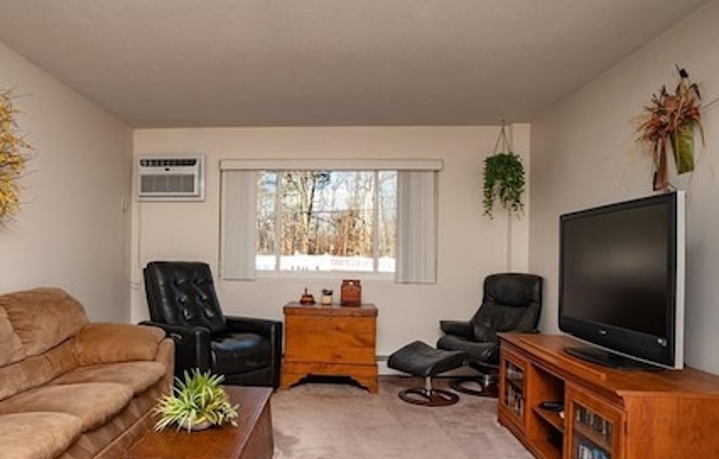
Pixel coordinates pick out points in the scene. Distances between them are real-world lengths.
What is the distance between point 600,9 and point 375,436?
2602 millimetres

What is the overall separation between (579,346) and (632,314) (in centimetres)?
56

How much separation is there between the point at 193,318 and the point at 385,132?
98.0 inches

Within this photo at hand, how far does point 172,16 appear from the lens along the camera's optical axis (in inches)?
101

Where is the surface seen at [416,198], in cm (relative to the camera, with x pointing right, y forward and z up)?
(51, 493, 28)

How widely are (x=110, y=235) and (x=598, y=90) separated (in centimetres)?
400

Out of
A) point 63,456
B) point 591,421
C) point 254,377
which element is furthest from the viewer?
point 254,377

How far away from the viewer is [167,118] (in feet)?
14.9

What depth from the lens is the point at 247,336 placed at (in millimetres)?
3972

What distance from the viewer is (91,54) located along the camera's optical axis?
9.94 feet

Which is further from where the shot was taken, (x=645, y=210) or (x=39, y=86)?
(x=39, y=86)

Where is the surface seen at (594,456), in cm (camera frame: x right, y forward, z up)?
(101, 230, -99)

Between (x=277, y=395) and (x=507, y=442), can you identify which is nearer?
(x=507, y=442)

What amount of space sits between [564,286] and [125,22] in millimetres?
2880

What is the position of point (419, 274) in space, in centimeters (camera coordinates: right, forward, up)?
(54, 490, -43)

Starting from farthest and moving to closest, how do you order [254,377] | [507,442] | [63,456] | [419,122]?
[419,122], [254,377], [507,442], [63,456]

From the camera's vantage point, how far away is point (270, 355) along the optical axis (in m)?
3.96

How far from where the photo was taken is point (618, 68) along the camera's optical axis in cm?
351

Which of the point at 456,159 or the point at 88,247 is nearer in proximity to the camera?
the point at 88,247

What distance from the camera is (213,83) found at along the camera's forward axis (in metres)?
3.62

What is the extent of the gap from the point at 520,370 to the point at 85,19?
3163 mm

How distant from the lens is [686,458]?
80.6 inches

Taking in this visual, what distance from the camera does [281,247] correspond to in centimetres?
496
